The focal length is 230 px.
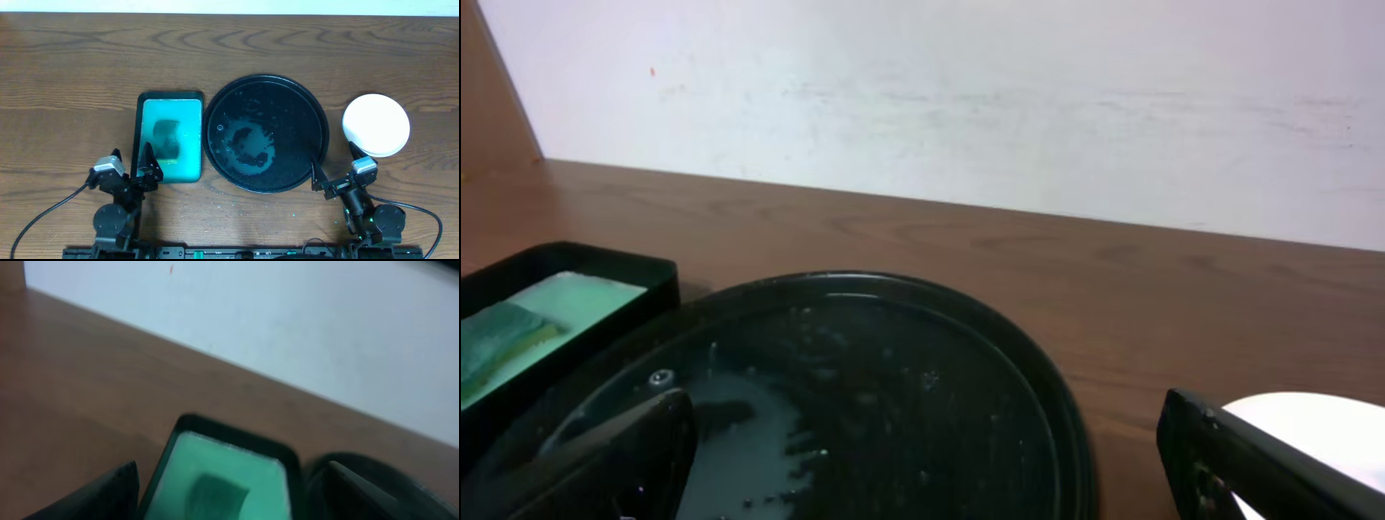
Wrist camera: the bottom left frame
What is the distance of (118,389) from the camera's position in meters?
0.39

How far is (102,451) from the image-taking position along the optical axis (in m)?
0.29

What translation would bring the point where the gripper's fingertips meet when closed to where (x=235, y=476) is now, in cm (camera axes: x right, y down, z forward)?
(0.7, 8.4, 22.5)

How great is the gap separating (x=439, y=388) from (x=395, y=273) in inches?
13.25

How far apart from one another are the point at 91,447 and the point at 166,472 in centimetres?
10.0

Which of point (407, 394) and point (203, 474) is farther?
point (407, 394)

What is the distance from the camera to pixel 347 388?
64.3 cm

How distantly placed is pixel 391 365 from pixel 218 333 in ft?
1.50

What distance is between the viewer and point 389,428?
648 millimetres

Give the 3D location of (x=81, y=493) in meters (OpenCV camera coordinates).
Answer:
(-0.042, 0.029, 0.065)

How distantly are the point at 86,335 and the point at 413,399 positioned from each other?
844mm

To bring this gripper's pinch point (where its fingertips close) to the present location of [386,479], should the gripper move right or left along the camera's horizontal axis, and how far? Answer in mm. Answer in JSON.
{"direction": "right", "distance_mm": 292}

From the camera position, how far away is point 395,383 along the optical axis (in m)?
0.62

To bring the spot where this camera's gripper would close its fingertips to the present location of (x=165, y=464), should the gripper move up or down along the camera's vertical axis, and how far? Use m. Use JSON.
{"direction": "down", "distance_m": 0.059}

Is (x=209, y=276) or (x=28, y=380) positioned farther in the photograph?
(x=209, y=276)

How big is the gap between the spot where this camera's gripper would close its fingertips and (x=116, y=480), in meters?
0.04

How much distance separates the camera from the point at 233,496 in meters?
0.27

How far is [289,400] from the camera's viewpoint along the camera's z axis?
57.7 centimetres

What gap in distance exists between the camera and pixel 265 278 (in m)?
0.53

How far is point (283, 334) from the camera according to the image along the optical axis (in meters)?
0.59

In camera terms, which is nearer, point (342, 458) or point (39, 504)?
point (39, 504)

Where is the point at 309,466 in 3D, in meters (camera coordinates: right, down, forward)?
(0.133, 0.128, 0.395)

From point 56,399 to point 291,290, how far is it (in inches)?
19.87

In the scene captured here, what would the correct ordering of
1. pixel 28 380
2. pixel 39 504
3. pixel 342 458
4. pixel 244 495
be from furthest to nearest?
1. pixel 342 458
2. pixel 28 380
3. pixel 244 495
4. pixel 39 504

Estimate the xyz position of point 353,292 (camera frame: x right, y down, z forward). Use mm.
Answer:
(280, -225, 531)

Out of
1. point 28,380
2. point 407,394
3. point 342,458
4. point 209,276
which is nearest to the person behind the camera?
point 28,380

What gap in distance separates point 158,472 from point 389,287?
0.60 metres
